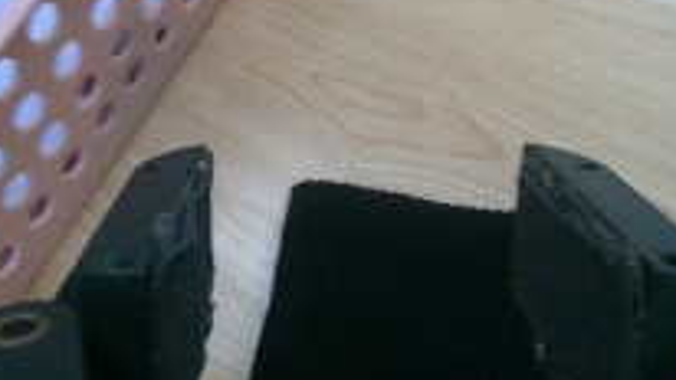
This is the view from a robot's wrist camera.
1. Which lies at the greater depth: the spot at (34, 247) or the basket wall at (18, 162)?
the spot at (34, 247)
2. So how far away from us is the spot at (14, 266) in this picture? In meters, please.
0.183 meters
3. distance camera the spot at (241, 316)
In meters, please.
0.195 meters
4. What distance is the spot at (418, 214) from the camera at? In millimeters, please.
192 millimeters
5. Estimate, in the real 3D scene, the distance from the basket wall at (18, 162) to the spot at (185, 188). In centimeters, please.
9.1 centimeters
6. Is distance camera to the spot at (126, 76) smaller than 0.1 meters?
no
